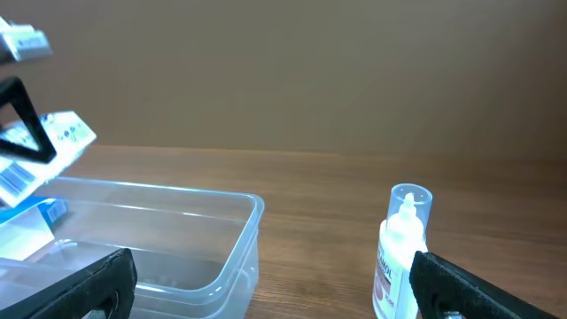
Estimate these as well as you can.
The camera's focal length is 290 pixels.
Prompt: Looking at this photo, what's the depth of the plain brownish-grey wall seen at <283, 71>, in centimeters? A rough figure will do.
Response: Looks like 57 cm.

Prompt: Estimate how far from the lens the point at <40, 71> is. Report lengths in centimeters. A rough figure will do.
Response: Around 67 cm.

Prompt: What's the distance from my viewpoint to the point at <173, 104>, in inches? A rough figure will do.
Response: Maybe 25 in.

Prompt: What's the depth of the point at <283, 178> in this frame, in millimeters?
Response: It's roughly 534 mm from the lens.

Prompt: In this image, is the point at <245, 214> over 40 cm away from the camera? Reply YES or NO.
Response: NO

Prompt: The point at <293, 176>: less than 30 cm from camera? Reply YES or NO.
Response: NO

